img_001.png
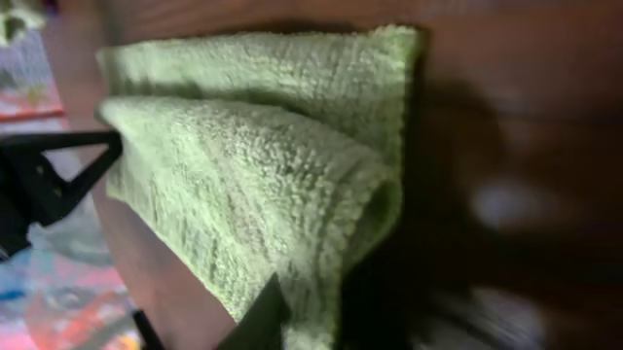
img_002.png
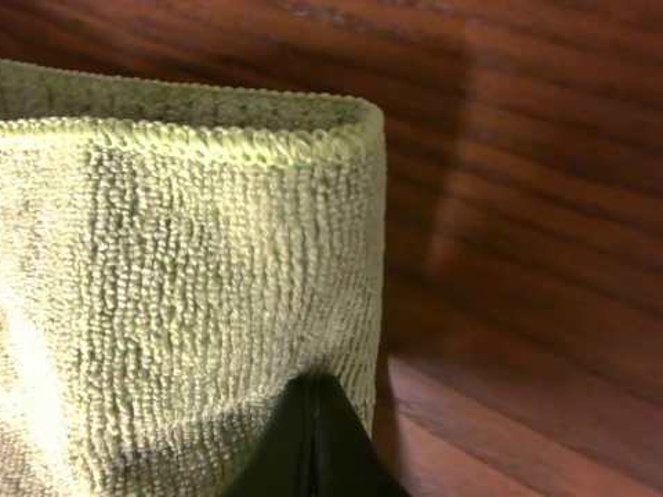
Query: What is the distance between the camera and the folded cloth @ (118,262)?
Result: 0.098 metres.
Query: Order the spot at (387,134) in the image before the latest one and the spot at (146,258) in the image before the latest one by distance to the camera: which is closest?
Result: The spot at (387,134) in the image before the latest one.
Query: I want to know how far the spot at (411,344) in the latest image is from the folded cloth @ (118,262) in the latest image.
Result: 0.070 metres.
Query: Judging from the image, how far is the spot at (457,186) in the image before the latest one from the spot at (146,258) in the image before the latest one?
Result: 0.431 metres.
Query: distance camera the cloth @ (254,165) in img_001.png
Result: 0.080 metres.
